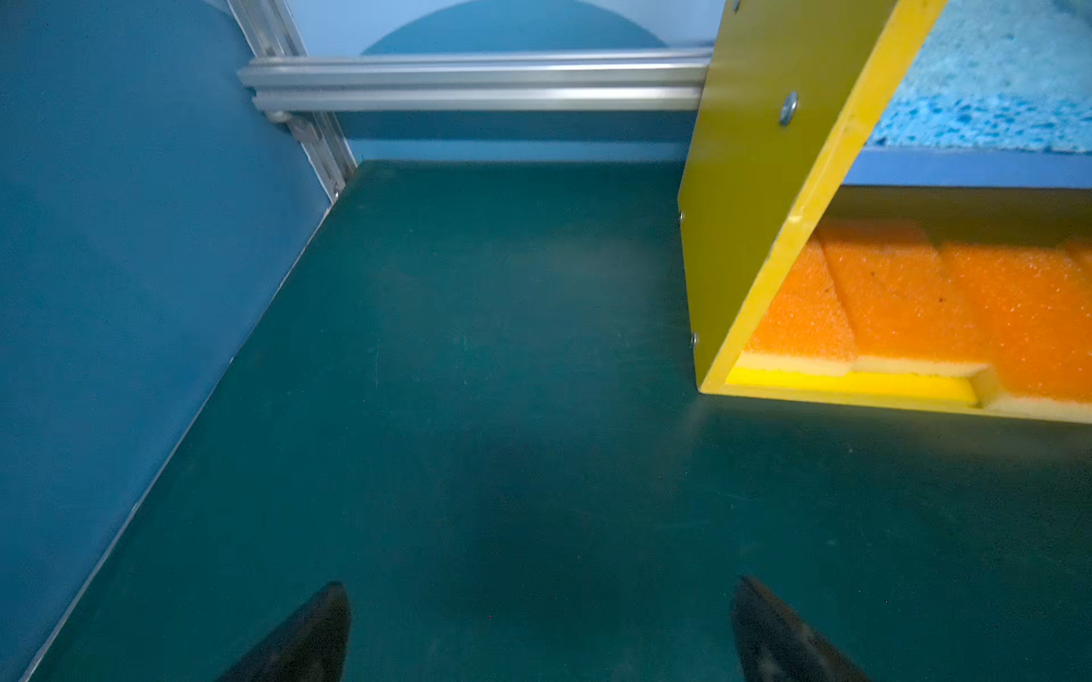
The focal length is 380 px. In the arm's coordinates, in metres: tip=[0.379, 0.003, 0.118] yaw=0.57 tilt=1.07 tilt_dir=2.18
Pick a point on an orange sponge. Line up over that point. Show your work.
Orange sponge: pixel (915, 332)
Going straight down, the gripper lands at: (549, 622)
Error right in the picture ≈ 0.214 m
Error up in the picture ≈ 0.128 m
Picture right, in the arm's axes = (cos(yaw), sin(yaw)) = (cos(0.57), sin(0.57)) = (0.842, 0.540)
Picture up, in the arm's axes = (-sin(yaw), cos(yaw)) = (-0.540, 0.842)
Move = error right · picture right + error up · picture up = 0.214 · (0.842, 0.540) + 0.128 · (-0.540, 0.842) = (0.111, 0.223) m
New position = tip + move = (0.379, 0.003) + (0.111, 0.223) = (0.490, 0.226) m
Distance to move = √(0.111² + 0.223²) = 0.249 m
Lined up already (within 0.02 m)? 0.249 ≥ 0.02, so no
